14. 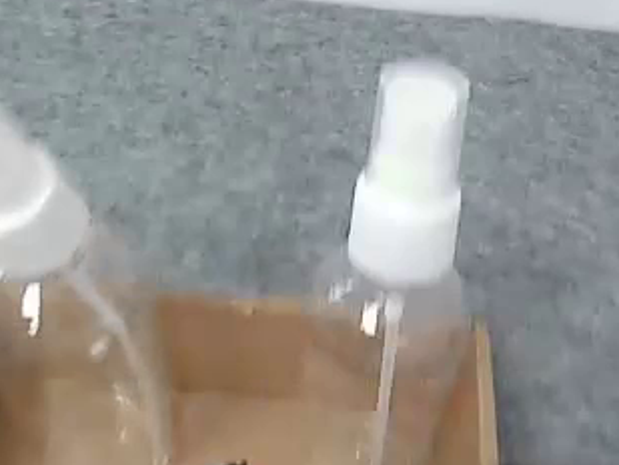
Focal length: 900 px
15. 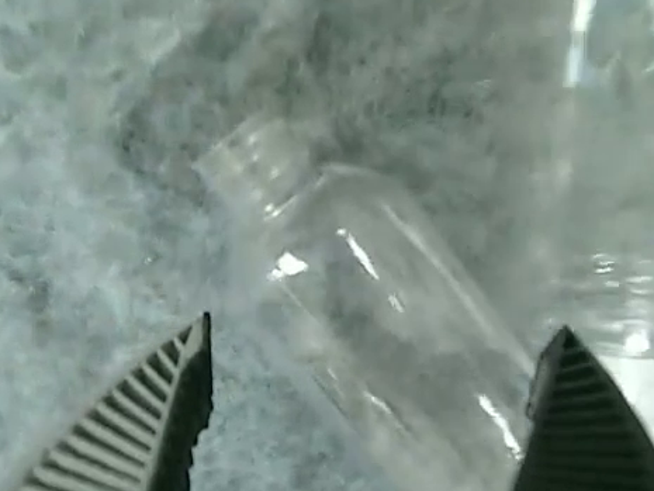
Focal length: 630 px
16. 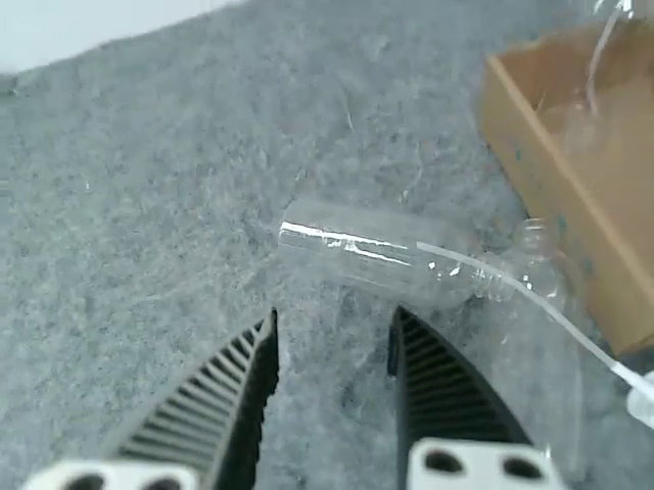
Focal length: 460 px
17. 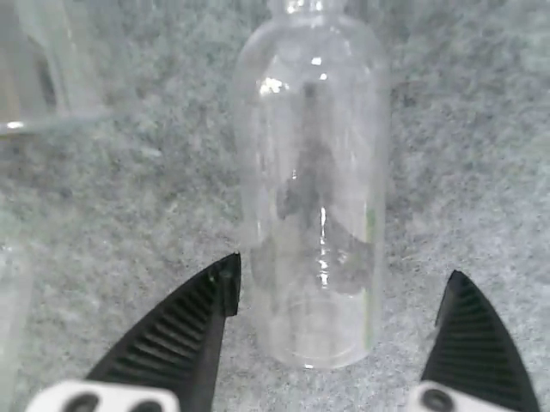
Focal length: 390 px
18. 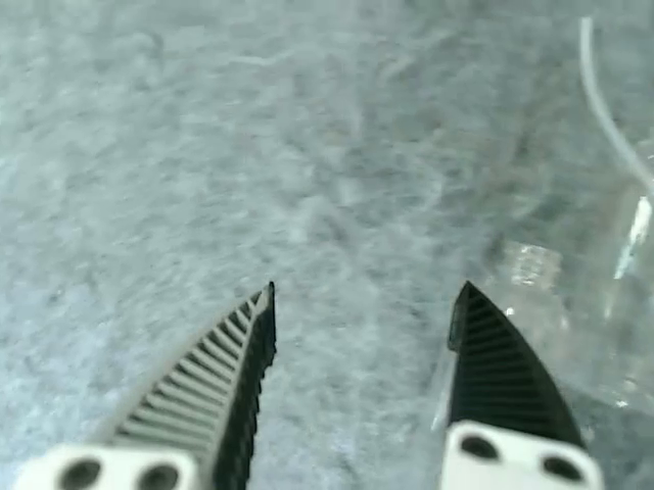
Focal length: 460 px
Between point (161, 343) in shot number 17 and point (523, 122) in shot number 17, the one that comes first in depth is point (161, 343) in shot number 17.
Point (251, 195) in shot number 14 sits 423 millimeters from the camera.
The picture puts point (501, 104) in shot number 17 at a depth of 130 millimeters.
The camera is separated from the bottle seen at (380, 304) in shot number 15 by 143 millimeters.
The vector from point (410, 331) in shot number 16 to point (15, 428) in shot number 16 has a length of 229 millimeters.
